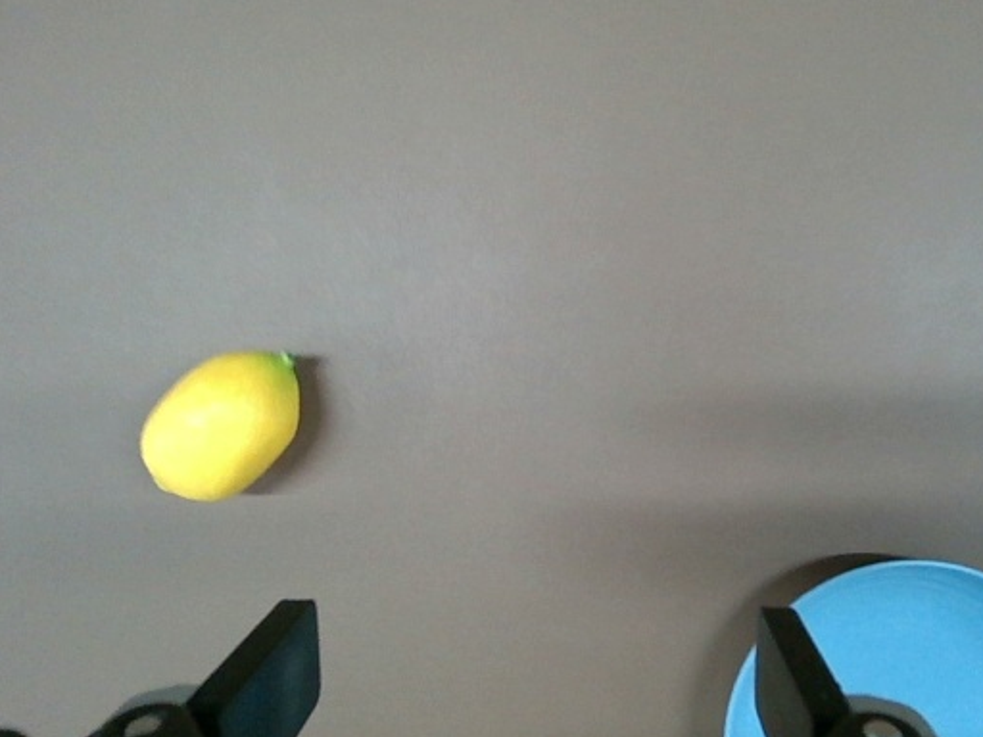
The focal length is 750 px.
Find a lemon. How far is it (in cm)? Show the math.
Pixel: (223, 421)
Edges: (219, 356), (219, 498)
Span in the image = 498 - 356 = 142 px
True span ≈ 7.1 cm
Distance from the camera = focal length × true span / span in the image = 750 × 7.1 / 142 = 37.5 cm
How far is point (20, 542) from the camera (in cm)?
41.5
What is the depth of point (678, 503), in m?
0.408
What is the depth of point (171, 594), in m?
0.414
